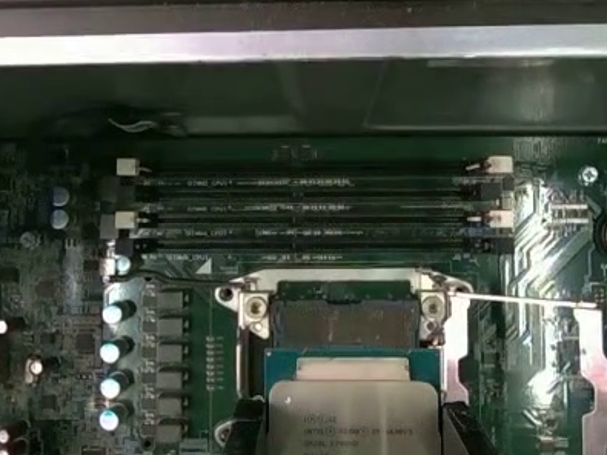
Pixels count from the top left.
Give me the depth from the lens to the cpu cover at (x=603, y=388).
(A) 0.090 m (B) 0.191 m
(B) 0.191 m
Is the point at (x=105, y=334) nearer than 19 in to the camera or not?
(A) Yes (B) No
(A) Yes
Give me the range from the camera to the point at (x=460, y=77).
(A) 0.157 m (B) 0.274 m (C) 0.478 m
(A) 0.157 m
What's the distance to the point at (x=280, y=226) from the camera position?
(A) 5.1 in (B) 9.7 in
(B) 9.7 in
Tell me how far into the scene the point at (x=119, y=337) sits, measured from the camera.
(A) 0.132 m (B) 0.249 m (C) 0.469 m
(B) 0.249 m
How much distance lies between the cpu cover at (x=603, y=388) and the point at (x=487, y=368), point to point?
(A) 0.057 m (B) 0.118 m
(A) 0.057 m
